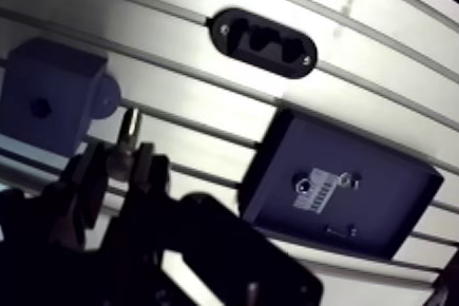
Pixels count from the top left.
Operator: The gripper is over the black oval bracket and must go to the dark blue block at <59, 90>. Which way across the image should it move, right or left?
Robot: Left.
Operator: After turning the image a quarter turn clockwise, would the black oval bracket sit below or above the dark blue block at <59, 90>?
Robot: Below.
